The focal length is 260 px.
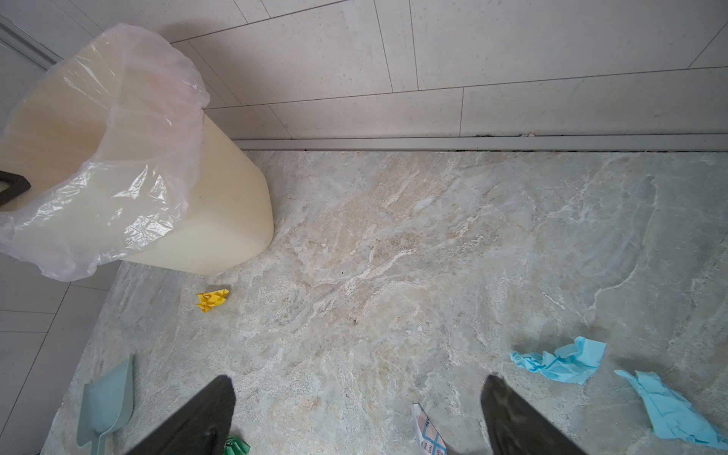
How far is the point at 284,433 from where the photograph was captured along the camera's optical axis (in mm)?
366

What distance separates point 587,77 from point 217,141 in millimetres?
467

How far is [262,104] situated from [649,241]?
59.1 centimetres

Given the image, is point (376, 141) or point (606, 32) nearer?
point (606, 32)

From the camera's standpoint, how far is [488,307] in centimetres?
32.4

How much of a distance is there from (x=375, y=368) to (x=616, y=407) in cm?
25.5

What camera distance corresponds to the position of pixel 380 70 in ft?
1.154

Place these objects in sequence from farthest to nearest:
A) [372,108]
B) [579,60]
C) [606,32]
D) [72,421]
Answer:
1. [72,421]
2. [372,108]
3. [579,60]
4. [606,32]

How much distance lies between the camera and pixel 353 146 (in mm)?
475

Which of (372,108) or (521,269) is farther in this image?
(372,108)

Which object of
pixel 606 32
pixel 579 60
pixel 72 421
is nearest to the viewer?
pixel 606 32

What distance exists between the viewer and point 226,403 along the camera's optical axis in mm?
83

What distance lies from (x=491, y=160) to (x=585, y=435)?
321mm

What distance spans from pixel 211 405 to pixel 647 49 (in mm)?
446

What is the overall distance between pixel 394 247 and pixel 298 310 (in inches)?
7.08

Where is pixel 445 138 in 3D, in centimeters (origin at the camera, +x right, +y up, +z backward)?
(15.7, 16.6, -42.5)

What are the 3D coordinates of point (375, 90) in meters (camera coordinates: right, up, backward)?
(0.037, 0.219, -0.383)

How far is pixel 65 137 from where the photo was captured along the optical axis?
1.114ft

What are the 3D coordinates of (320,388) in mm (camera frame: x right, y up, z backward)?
(-43, -190, -366)

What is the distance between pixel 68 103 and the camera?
0.329m

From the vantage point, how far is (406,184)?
1.344ft

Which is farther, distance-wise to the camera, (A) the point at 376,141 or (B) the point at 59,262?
(A) the point at 376,141

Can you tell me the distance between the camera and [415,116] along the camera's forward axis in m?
0.410
